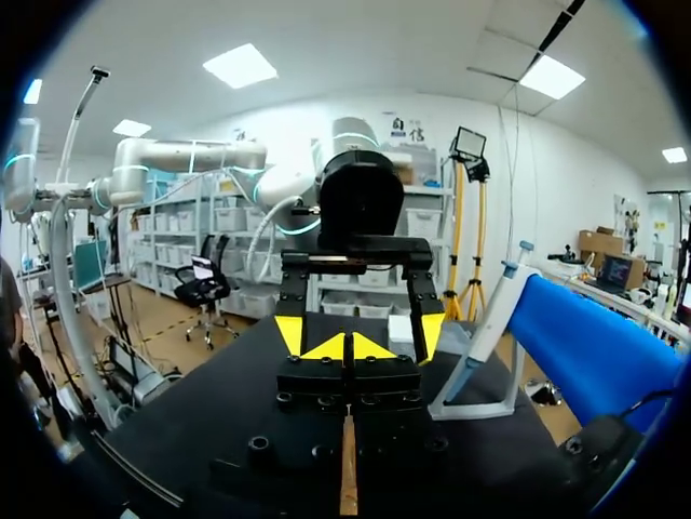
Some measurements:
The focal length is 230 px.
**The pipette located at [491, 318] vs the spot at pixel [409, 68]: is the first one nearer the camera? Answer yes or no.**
yes

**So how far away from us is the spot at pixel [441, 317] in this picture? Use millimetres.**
Close to 158 millimetres.

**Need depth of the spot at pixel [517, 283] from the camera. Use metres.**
It's 0.192 metres away.

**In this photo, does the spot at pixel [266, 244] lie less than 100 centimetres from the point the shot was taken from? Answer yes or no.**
no

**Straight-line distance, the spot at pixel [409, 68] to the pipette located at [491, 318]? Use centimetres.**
About 237.8 centimetres.

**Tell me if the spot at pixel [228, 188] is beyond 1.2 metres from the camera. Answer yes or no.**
yes

